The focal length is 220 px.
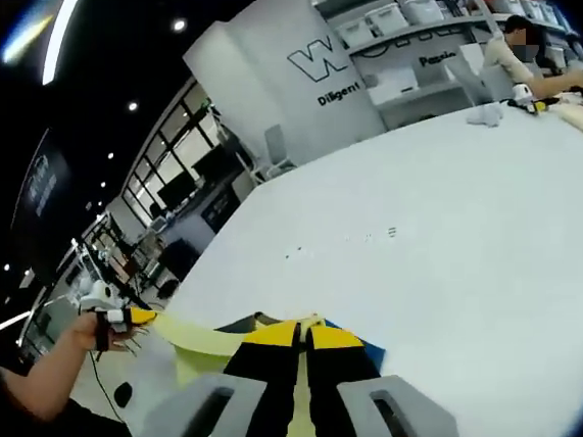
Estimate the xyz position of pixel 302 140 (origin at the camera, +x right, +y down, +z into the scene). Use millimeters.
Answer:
(135, -961, 2541)

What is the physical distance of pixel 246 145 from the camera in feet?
8.10

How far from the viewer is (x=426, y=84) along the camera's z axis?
162.2 centimetres

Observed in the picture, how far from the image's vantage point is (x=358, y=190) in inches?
20.94

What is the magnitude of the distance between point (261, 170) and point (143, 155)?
12.126ft

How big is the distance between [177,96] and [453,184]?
403.1 cm

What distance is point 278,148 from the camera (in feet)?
7.10

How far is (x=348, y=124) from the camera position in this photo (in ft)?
7.39

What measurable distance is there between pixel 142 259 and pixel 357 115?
186.84 inches

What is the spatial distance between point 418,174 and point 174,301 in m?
0.82

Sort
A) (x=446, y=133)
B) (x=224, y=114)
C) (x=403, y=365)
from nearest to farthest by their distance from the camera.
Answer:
(x=403, y=365)
(x=446, y=133)
(x=224, y=114)

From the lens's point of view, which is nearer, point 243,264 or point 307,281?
point 307,281

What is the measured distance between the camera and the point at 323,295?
331 millimetres

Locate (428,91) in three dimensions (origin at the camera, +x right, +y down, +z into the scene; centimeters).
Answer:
(112.7, -107.1, 130.3)

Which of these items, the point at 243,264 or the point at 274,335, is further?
the point at 243,264

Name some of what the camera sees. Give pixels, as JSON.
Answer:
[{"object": "person", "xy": [530, 50]}]

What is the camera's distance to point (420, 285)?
244mm

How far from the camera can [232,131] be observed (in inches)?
92.87
